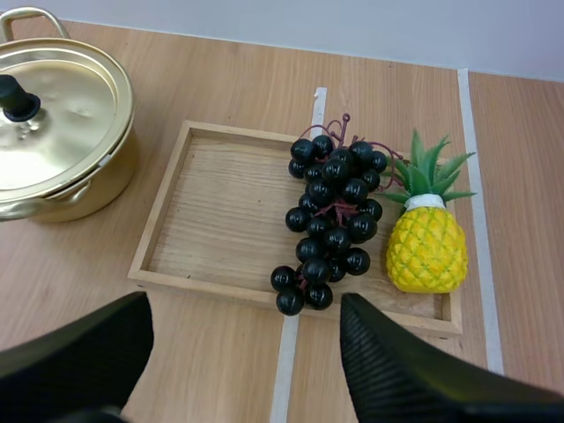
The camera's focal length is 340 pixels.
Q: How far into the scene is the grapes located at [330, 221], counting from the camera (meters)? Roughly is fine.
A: 0.27
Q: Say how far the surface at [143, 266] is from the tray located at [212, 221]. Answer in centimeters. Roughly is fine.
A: 7
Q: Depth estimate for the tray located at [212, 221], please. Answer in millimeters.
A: 306
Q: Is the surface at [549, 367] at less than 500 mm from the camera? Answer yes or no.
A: yes
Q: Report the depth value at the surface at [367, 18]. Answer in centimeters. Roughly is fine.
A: 37
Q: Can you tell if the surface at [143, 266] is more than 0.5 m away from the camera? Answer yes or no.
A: no
